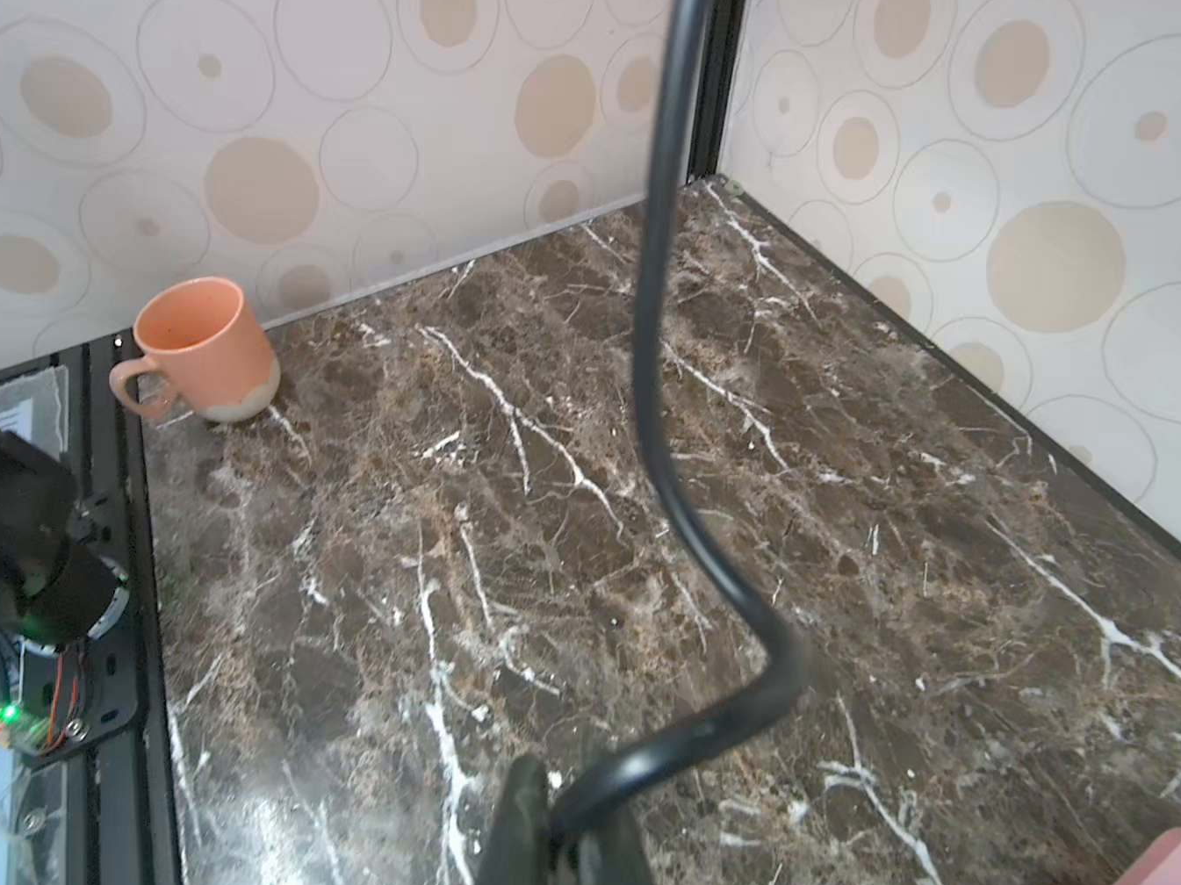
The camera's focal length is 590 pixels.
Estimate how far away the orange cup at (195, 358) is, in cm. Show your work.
True span ≈ 11.0 cm
Opposite edges: (193, 409), (200, 277)
Span in pixels = √((200 − 193)² + (409 − 277)²) = 132 px
Depth = focal length × true span ÷ span in pixels = 590 × 11.0 ÷ 132 = 49.2 cm
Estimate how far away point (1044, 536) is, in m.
0.46
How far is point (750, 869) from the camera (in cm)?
34.3
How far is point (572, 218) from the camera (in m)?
0.80
